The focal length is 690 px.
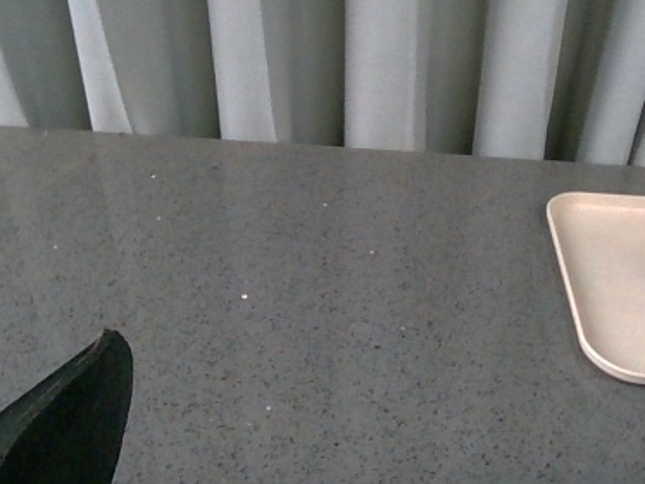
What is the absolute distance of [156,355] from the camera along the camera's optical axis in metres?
0.460

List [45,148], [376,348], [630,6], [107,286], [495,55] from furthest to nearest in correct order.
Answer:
[45,148], [495,55], [630,6], [107,286], [376,348]

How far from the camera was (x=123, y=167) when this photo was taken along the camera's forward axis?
68.2cm

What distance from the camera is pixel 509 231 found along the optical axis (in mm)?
585

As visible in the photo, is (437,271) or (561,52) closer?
(437,271)

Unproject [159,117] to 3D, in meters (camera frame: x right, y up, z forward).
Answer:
(-0.177, 0.135, 0.749)

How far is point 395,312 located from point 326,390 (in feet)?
0.296

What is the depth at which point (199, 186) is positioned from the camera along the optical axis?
0.652 meters

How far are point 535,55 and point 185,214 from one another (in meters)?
0.353

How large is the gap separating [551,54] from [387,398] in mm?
382

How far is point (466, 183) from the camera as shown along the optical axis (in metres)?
0.661

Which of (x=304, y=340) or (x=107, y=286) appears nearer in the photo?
(x=304, y=340)

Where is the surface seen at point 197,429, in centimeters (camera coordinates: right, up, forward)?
(-7.3, -10.9, 40.7)

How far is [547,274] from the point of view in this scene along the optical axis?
1.754 feet

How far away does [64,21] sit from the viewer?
27.80 inches

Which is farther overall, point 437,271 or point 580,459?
point 437,271

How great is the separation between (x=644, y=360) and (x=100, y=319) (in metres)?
0.373

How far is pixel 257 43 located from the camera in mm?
657

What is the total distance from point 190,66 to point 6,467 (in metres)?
0.698

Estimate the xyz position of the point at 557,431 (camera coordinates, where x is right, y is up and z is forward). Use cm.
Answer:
(13.9, -11.2, 40.5)

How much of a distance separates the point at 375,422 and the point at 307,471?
5.1 centimetres

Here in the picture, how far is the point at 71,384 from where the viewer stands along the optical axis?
85 millimetres

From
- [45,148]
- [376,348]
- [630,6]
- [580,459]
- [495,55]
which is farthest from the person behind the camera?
[45,148]
